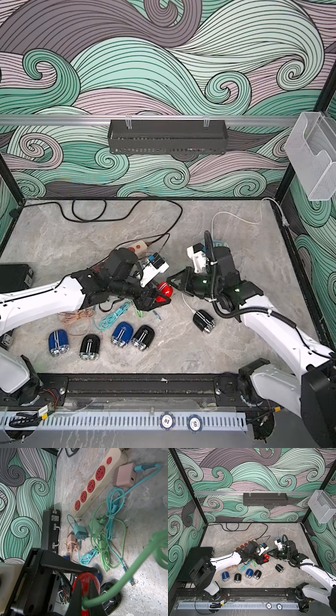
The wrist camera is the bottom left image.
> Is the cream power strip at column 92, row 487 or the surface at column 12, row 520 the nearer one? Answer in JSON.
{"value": "cream power strip at column 92, row 487"}
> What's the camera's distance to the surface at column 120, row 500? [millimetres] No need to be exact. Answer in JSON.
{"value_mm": 230}
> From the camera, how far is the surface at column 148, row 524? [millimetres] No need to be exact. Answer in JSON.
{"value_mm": 191}
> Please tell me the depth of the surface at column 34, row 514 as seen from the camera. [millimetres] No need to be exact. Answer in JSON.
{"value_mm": 675}
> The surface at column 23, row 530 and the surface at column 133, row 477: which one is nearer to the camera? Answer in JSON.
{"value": "surface at column 133, row 477"}
